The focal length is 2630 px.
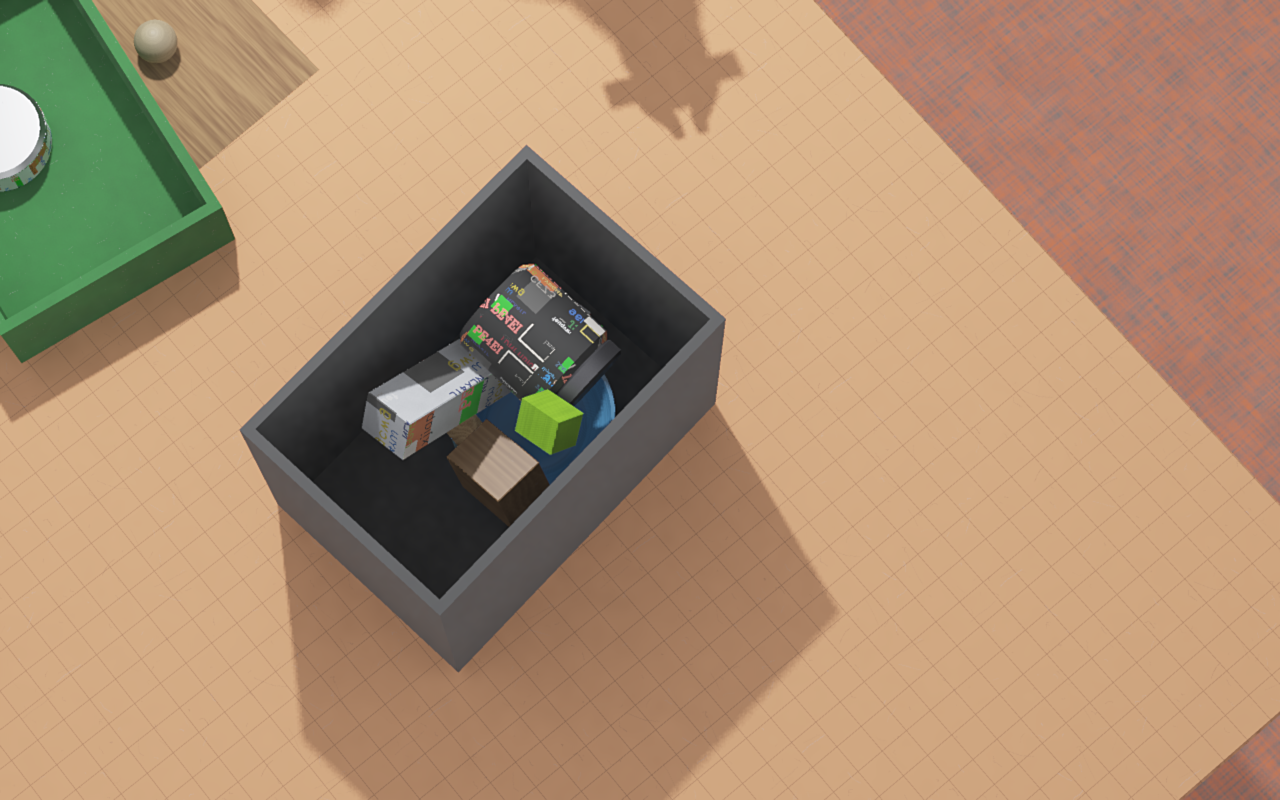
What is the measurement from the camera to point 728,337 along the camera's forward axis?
2.14m

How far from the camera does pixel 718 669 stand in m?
2.07

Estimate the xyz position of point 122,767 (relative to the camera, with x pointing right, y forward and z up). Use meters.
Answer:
(-0.401, 2.041, -0.285)

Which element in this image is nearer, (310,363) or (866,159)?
(310,363)

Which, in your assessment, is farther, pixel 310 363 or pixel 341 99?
pixel 341 99

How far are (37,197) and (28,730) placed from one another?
1.449ft

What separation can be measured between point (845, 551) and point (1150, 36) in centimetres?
129.1

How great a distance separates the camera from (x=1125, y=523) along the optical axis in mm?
2102

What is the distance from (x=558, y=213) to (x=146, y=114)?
0.39 metres

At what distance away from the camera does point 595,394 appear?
2105 mm

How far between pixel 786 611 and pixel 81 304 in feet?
2.01

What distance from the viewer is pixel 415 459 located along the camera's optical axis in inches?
83.05

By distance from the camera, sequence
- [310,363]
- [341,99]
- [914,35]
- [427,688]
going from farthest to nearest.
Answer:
[914,35] → [341,99] → [427,688] → [310,363]

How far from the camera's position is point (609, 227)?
1.94 m

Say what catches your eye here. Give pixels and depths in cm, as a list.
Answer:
- block (549, 422): 192.5 cm
- ball (155, 41): 217.6 cm

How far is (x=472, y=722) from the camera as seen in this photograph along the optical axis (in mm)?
2053

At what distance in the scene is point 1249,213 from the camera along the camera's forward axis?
10.185ft

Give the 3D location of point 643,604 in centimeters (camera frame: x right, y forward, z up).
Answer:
(0.3, 208.0, -16.2)
